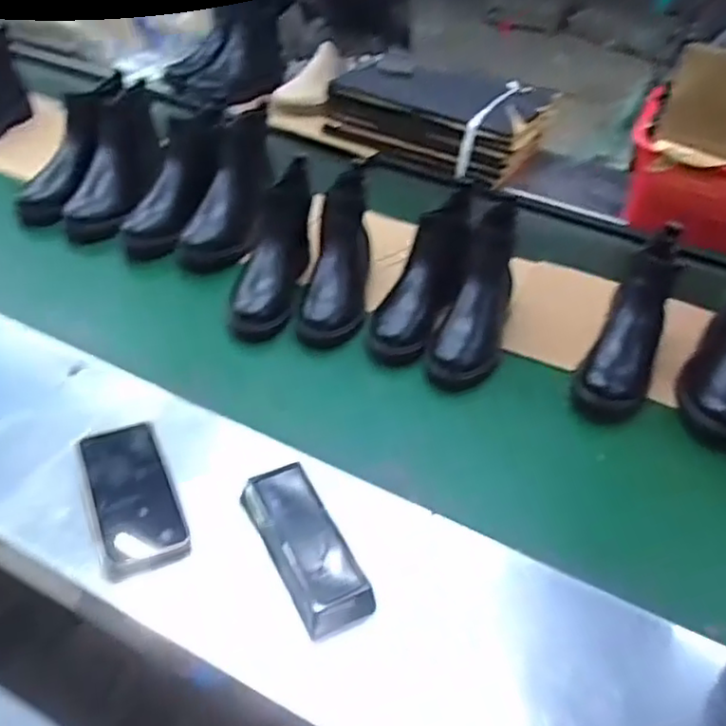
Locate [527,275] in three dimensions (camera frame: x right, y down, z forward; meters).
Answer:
(0.264, -0.140, 1.081)

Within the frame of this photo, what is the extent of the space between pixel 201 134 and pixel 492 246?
48.7 cm

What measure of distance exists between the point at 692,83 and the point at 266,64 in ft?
3.152

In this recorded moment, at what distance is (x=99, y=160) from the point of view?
1.055 m

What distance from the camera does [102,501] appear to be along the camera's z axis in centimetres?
62.4

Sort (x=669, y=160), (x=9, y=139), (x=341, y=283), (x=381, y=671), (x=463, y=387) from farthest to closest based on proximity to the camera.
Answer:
(x=9, y=139) → (x=669, y=160) → (x=341, y=283) → (x=463, y=387) → (x=381, y=671)

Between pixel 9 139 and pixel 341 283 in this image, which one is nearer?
pixel 341 283

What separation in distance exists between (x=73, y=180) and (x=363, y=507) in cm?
73.6

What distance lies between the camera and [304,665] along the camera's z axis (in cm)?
56.5

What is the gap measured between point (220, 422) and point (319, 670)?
271 mm

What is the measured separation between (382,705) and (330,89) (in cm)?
110.2

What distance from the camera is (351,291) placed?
92.9 centimetres

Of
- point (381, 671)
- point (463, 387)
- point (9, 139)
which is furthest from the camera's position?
point (9, 139)

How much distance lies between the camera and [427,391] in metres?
0.846

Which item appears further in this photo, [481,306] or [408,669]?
[481,306]

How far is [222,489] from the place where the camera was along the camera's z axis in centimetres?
65.3

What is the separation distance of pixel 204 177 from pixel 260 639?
27.77 inches

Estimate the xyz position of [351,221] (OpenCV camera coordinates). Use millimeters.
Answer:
(-16, -197, 930)

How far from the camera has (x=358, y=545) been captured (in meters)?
0.631

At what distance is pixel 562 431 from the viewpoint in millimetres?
780

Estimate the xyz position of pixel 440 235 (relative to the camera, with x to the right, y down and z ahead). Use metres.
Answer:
(0.103, -0.168, 0.885)

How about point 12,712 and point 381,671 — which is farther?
point 12,712

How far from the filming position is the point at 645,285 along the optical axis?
2.691 ft
